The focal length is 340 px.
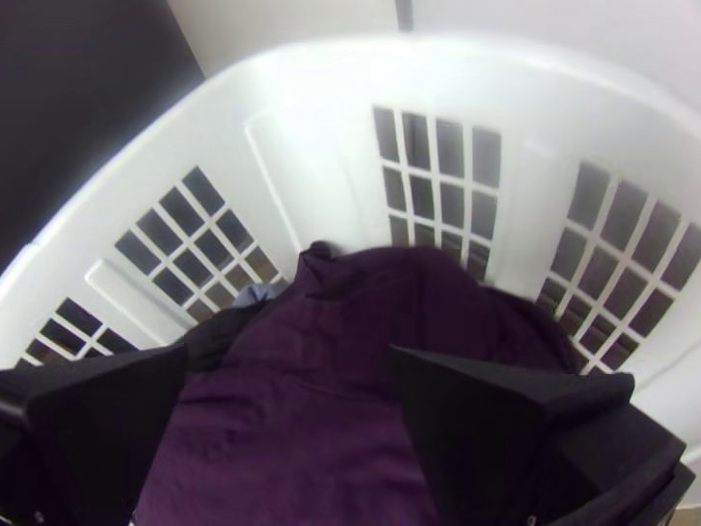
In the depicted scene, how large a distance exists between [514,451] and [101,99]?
2.511 ft

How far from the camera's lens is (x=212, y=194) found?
0.22 metres

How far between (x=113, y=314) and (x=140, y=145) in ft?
0.40

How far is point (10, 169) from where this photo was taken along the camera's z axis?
36.0cm

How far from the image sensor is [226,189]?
229 mm

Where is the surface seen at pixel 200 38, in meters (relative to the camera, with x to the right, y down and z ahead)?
(-0.291, -0.484, 0.543)

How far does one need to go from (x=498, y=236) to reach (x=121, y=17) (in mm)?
770

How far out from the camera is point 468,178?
0.567 ft

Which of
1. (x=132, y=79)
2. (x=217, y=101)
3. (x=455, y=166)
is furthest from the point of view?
(x=132, y=79)

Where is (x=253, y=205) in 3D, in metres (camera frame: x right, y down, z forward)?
(-0.073, -0.045, 0.247)

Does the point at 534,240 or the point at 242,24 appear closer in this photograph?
the point at 534,240

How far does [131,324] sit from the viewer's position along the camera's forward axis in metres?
0.20

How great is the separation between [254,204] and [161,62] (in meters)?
0.59

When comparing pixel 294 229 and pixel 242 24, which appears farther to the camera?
pixel 242 24

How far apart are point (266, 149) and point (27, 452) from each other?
0.774ft

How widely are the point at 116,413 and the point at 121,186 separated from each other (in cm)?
17.7

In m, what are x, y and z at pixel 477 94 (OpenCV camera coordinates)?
(0.063, -0.077, 0.136)

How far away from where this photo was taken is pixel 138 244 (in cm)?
19.5

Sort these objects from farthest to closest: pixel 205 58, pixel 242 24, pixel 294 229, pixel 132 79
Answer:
pixel 205 58 > pixel 132 79 > pixel 242 24 > pixel 294 229

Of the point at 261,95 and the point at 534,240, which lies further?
the point at 261,95

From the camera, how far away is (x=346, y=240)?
0.28 m

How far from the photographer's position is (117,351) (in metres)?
0.20

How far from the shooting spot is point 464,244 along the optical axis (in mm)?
208
